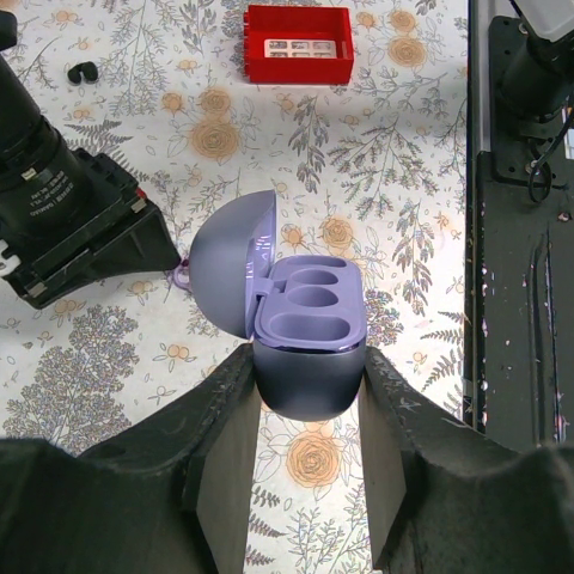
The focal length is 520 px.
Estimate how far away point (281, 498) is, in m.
0.37
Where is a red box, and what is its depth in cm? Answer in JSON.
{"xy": [289, 26], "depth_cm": 50.3}
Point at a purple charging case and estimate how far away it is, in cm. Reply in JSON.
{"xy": [286, 301], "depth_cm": 12.7}
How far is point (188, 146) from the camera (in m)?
0.46
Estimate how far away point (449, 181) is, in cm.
47.5
